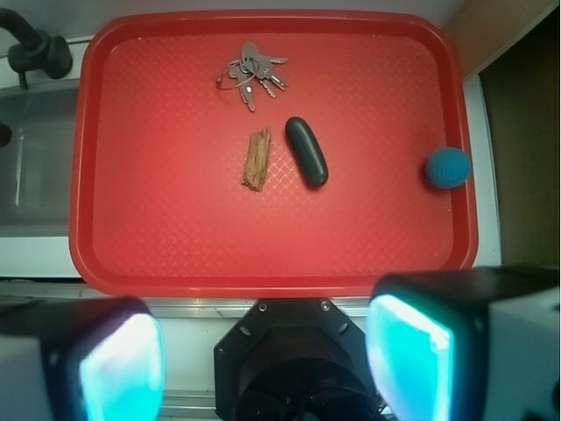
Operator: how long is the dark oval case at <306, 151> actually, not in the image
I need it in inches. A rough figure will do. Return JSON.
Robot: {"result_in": 3}
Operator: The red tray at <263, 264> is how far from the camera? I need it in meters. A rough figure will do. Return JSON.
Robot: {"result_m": 0.28}
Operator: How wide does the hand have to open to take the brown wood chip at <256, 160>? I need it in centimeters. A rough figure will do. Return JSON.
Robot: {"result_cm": 2}
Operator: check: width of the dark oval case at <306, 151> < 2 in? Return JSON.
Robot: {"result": true}
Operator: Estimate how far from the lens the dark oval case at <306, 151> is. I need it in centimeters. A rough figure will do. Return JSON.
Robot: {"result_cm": 28}
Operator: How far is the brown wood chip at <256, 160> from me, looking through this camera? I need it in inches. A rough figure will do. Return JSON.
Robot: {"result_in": 11}
